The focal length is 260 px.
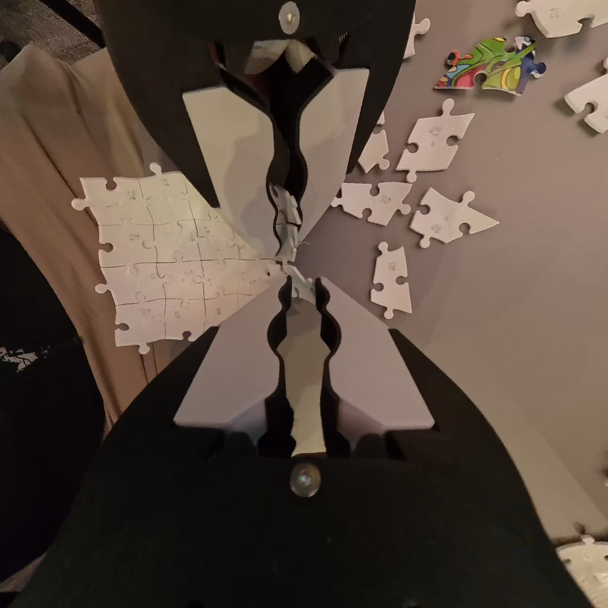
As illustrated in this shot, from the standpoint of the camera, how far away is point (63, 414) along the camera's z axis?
22.2 centimetres

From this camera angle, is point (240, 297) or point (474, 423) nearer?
point (474, 423)

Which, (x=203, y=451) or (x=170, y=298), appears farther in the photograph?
(x=170, y=298)

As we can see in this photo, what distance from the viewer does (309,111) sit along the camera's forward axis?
0.303ft

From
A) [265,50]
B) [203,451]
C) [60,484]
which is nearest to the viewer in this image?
[203,451]

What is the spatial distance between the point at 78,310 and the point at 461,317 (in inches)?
12.87

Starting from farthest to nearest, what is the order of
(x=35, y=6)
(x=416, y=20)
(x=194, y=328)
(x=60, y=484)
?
(x=35, y=6) > (x=60, y=484) > (x=194, y=328) > (x=416, y=20)

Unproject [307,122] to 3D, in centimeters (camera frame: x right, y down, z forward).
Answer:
(0.1, -6.8, 9.5)

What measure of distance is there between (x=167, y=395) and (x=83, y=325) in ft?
0.820

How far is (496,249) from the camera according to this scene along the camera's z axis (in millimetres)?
144

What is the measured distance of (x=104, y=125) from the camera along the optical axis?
237 millimetres

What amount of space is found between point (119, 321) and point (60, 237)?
5.97 inches

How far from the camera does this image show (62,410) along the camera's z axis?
221mm

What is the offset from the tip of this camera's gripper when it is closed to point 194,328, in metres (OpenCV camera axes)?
(-0.083, 0.033, 0.039)

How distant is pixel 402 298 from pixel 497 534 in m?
0.127

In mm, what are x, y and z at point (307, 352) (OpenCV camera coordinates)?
(2, 35, 184)

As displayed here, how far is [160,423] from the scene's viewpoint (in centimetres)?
6.3

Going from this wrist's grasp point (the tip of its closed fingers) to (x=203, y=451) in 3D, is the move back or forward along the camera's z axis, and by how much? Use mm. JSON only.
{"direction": "back", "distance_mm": 95}

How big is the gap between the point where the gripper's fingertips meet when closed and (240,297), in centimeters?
5.8

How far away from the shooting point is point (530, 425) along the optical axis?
0.156 m

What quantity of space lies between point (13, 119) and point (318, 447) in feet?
1.251

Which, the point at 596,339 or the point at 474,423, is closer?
the point at 474,423

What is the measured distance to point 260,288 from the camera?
183 millimetres

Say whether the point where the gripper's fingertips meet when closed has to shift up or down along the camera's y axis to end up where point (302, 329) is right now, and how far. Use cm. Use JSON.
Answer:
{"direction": "down", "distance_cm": 3.3}

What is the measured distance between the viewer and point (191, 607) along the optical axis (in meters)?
0.036

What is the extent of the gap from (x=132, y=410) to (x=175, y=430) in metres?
0.014

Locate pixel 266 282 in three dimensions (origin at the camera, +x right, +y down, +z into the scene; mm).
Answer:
(-27, -15, 181)
